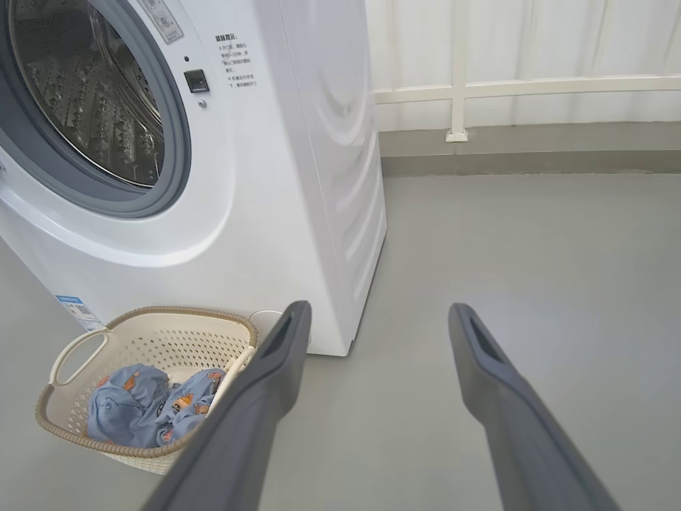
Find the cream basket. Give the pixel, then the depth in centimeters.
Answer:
(150, 340), 62.3 centimeters

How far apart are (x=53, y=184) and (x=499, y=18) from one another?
1106 millimetres

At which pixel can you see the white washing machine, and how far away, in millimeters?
(312, 177), 426 millimeters

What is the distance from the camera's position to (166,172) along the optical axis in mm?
452

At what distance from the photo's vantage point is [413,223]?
35.48 inches

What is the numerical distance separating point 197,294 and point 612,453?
614 millimetres

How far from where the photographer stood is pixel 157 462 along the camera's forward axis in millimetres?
404

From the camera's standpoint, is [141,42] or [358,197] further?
[358,197]

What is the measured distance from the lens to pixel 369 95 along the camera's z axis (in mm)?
647

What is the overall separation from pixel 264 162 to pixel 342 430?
37.6 cm

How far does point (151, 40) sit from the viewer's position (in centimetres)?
35.8

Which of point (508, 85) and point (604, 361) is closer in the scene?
point (604, 361)

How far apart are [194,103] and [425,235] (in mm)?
602

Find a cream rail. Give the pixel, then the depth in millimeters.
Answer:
(589,84), 932 millimeters

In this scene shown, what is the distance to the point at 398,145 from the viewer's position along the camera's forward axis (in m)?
1.150

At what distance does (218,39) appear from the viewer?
32.3 centimetres

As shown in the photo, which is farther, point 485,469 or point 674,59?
point 674,59

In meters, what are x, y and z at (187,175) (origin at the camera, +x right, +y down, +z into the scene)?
(-0.189, -0.099, 0.453)

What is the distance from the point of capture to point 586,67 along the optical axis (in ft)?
3.074

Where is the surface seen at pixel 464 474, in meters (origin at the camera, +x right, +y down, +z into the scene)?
(0.153, 0.271, 0.422)
